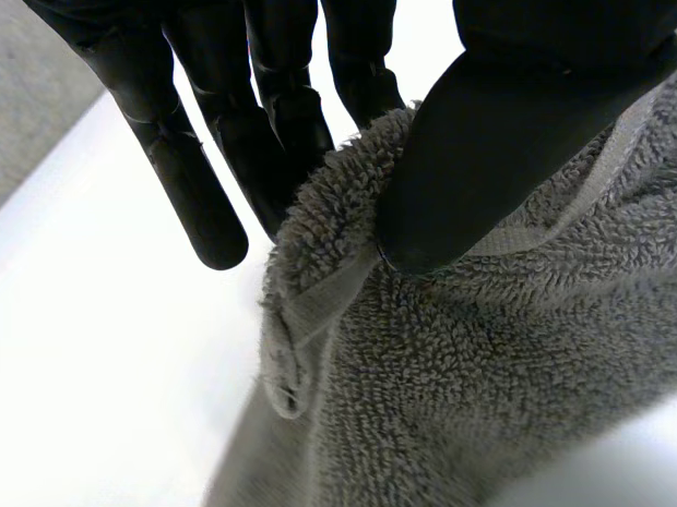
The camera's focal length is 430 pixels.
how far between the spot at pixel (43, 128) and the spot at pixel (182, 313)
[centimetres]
46.9 cm
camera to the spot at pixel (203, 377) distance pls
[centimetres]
24.2 cm
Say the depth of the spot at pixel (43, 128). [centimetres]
57.6 cm
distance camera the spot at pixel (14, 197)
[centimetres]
56.7 cm
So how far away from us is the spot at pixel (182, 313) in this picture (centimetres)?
27.8 cm
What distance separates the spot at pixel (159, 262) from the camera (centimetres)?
32.0 cm
